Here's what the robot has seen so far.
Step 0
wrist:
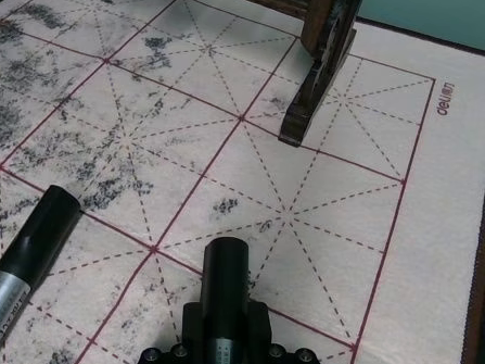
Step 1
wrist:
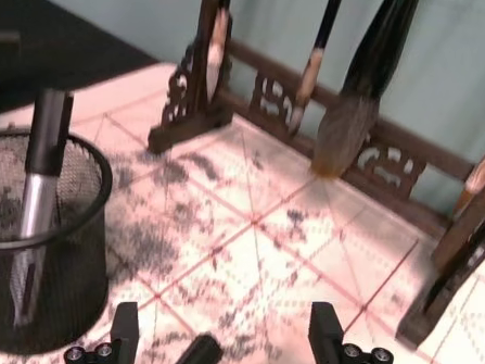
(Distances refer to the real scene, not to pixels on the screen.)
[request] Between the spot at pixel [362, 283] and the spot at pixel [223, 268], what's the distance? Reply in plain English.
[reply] Approximately 3.9 in.
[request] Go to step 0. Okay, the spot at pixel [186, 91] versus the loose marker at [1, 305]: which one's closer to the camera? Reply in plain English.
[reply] That's the loose marker at [1, 305].
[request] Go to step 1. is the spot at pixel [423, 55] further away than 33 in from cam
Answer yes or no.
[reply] No.
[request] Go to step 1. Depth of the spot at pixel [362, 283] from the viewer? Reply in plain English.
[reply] 12.3 in or so.
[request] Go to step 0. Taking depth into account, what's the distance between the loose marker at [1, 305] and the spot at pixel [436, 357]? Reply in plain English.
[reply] Roughly 7.1 in.
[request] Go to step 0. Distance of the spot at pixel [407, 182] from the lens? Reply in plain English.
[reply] 9.5 in.
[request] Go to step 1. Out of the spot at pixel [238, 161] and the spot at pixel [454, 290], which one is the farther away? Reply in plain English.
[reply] The farther one is the spot at pixel [238, 161].
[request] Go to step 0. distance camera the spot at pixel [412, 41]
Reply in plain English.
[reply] The camera is 12.6 in from the spot at pixel [412, 41].
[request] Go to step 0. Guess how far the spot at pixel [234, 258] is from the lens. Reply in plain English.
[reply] Roughly 6.6 in from the viewpoint.
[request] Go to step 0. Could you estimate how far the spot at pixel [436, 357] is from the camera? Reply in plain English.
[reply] Looks like 7.3 in.
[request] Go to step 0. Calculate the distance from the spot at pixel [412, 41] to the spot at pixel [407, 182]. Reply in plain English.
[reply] I'd say 5.2 in.
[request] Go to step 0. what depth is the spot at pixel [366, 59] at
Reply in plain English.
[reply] I'd estimate 12.0 in.
